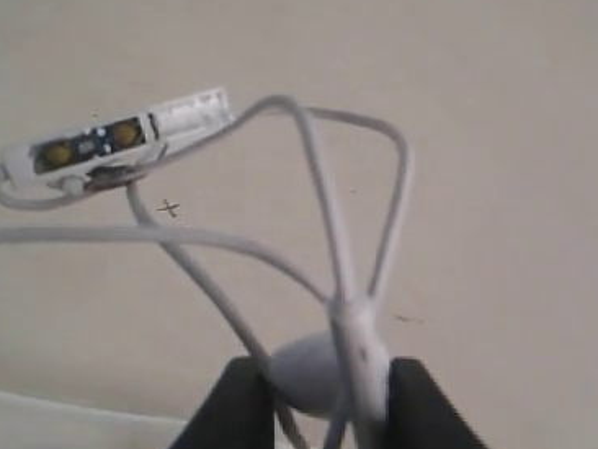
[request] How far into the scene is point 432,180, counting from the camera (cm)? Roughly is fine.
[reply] 38
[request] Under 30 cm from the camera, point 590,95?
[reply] no
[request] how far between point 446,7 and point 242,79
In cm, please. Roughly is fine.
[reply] 13
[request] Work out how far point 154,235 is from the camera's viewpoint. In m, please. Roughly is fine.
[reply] 0.32
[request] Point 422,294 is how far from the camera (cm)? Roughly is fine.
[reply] 35
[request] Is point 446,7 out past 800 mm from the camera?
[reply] no
